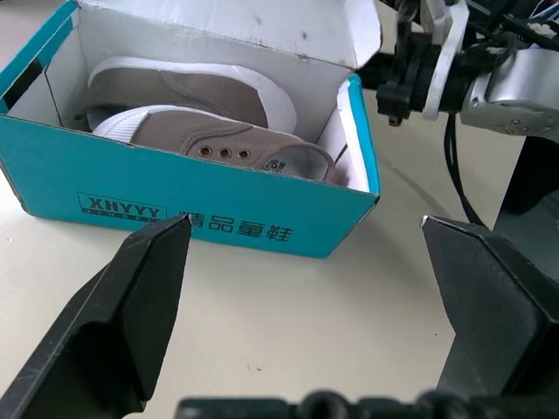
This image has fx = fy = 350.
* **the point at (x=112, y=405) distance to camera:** 6 cm
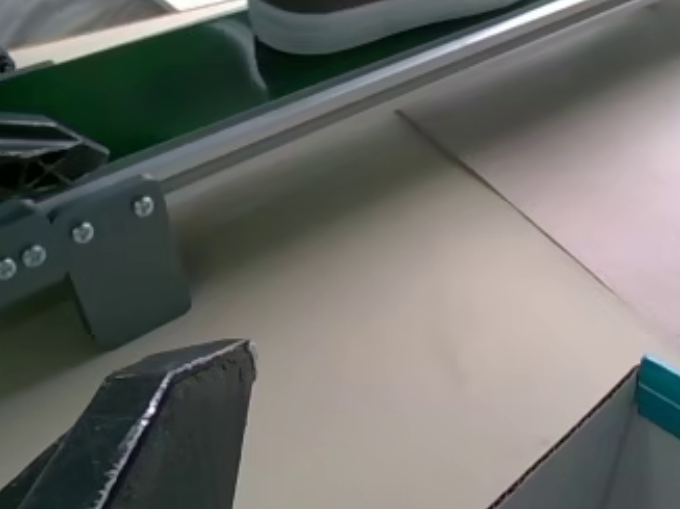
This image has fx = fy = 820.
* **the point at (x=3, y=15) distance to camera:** 81 cm
